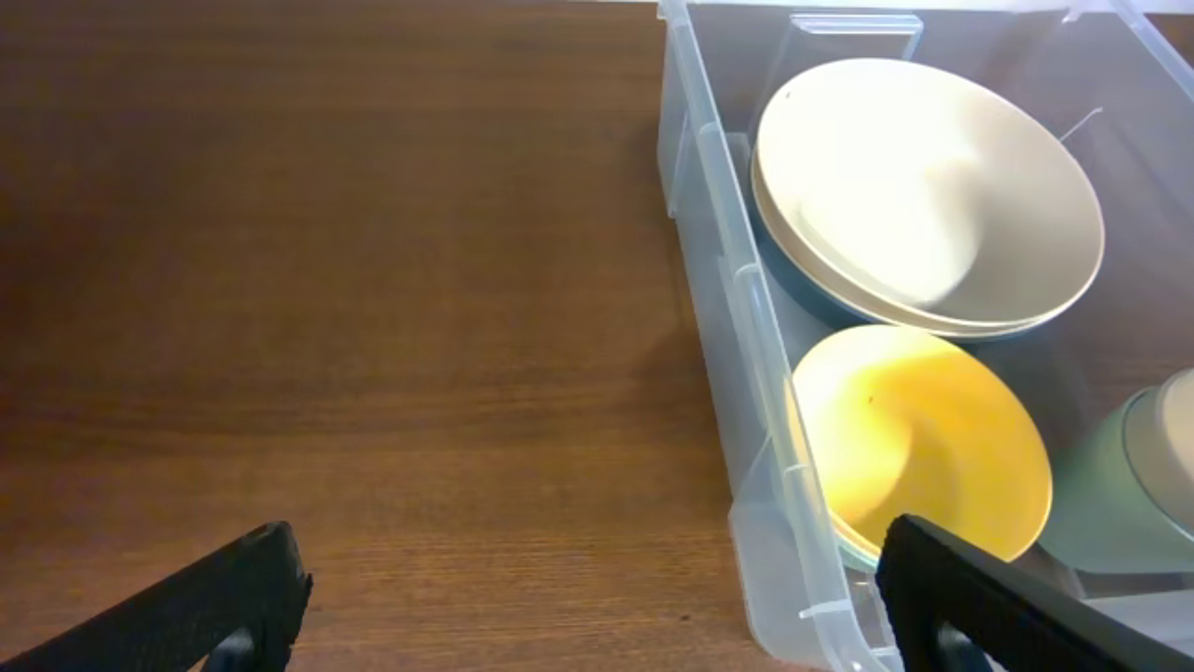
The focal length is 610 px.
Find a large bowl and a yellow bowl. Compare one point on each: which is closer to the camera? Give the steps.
Large bowl: pixel (930, 193), depth: about 41.1 cm
Yellow bowl: pixel (926, 447), depth: about 32.6 cm
Depths: 32.6 < 41.1
Closer: yellow bowl
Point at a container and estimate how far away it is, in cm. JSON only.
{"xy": [1079, 62], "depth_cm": 37.9}
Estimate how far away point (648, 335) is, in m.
0.378
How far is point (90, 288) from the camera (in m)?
0.369
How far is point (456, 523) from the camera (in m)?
0.313
